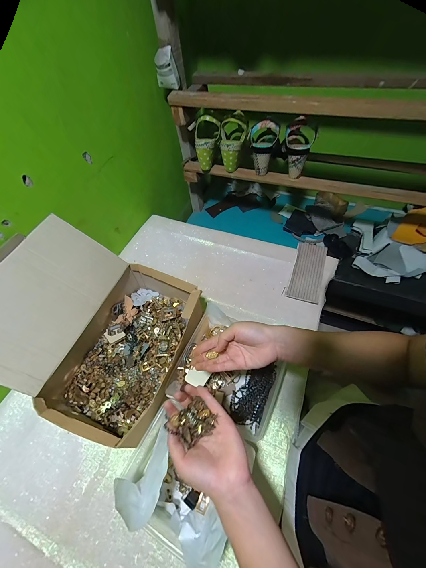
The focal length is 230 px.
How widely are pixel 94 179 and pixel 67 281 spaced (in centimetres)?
27.1

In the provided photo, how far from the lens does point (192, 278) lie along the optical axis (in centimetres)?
66.8

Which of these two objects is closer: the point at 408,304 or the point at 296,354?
the point at 296,354

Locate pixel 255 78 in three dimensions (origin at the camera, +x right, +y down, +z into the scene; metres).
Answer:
(0.120, -0.578, 0.649)

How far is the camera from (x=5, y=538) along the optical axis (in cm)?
38.8

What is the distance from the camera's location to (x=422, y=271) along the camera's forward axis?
688mm

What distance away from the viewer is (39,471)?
433 millimetres

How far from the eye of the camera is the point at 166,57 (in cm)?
59.8

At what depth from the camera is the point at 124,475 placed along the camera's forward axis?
413 millimetres

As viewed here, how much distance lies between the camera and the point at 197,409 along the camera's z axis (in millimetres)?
319

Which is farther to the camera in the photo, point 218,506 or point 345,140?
point 345,140

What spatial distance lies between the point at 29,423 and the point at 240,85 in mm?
1023

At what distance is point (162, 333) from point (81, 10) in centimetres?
66.0

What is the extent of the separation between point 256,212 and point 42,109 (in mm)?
716

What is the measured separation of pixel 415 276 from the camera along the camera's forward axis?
2.300 feet

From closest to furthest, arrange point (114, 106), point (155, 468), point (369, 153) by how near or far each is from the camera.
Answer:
point (155, 468)
point (114, 106)
point (369, 153)

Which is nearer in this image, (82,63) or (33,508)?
(33,508)

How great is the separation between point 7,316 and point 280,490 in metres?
0.577

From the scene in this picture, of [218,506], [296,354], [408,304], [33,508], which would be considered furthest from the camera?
[408,304]

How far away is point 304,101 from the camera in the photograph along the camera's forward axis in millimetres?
516

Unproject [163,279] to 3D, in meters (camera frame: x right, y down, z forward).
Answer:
(-0.116, -0.010, 0.543)

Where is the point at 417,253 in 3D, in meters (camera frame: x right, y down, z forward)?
(0.626, -0.094, 0.705)

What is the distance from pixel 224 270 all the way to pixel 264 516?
1.653ft
